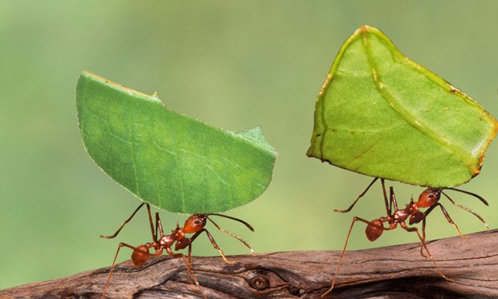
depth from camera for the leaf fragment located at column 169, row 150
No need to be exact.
around 0.08 metres
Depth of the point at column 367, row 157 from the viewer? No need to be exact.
around 0.08 metres
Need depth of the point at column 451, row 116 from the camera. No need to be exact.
around 0.07 metres
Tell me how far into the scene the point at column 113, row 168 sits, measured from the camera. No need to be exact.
around 0.07 metres
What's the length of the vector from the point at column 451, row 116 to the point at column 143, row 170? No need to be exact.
around 0.03 metres
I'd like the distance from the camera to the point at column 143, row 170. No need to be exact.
around 0.08 metres
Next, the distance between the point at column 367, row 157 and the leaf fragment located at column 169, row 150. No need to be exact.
around 0.02 metres
